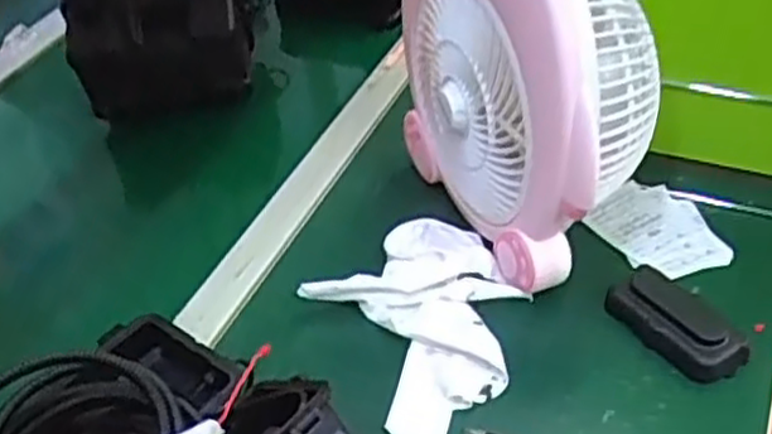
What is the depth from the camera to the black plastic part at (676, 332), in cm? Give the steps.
Opposite edges: (618, 281), (738, 370)
True size parallel to the image plane ≈ 10.7 cm
Apparent size = √((738 − 618)² + (370 − 281)²) = 149 px
Focal length ≈ 880 px
Depth = focal length × true size / apparent size = 880 × 10.7 / 149 = 63.2 cm
